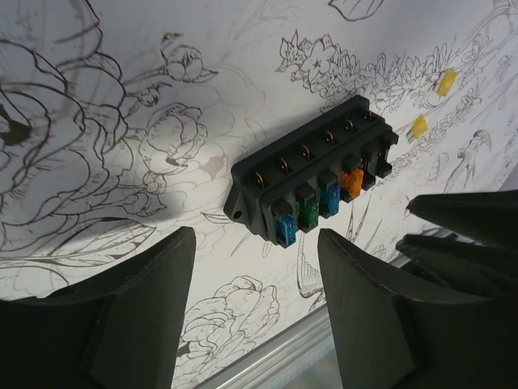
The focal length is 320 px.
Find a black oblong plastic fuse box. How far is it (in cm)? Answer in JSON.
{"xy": [290, 182], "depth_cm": 15.7}
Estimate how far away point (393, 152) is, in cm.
25.9
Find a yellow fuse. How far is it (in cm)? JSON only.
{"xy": [447, 81], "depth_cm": 24.0}
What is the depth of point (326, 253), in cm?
13.3
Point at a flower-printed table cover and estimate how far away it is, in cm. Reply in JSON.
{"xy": [133, 100], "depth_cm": 11.4}
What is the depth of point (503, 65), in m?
0.296
